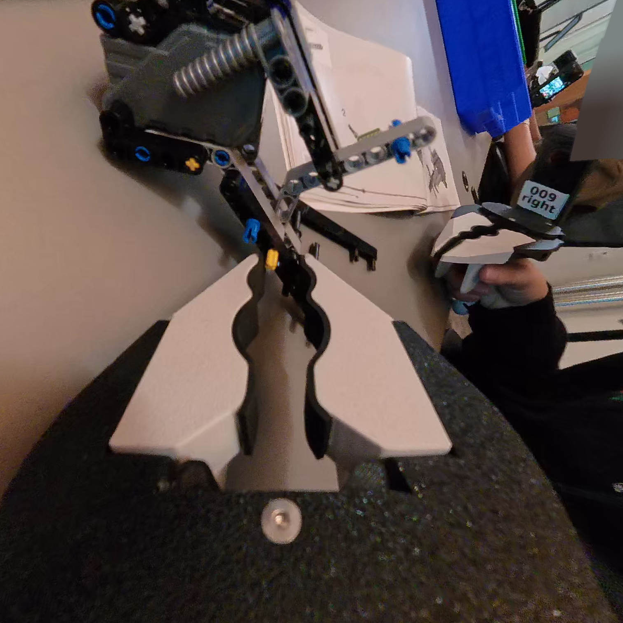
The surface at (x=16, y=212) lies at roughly 8.3cm from the camera.
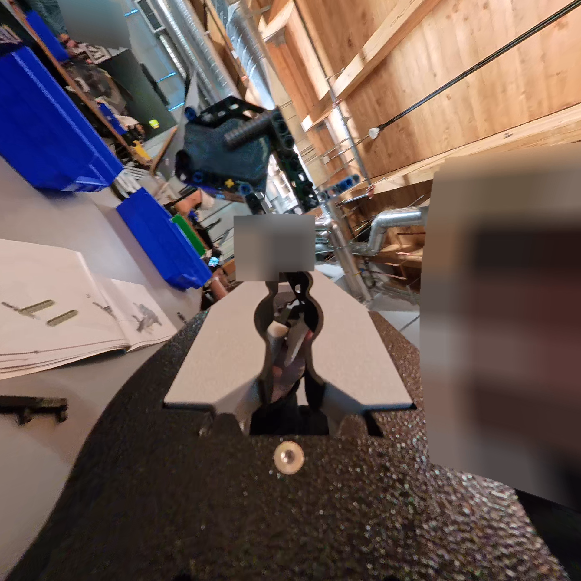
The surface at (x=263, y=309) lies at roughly 10.1cm from the camera.
